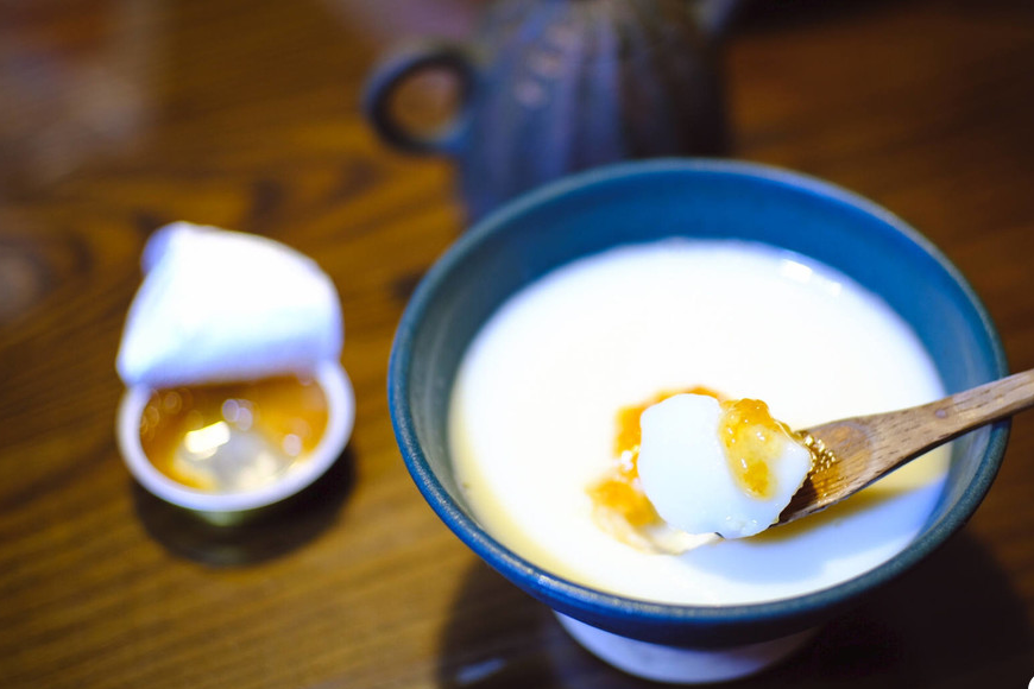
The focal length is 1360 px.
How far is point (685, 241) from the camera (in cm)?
32.6
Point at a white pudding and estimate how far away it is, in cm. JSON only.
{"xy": [675, 347], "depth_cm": 30.6}
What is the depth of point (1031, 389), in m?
0.253
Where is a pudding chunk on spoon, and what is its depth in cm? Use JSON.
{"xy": [719, 465], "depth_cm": 25.1}
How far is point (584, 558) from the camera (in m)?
0.264
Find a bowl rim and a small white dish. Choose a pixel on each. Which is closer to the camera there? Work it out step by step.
Bowl rim: pixel (624, 605), depth ≈ 23.0 cm
Small white dish: pixel (247, 497), depth ≈ 29.9 cm
Comparison: 23.0 < 29.9
Closer: bowl rim
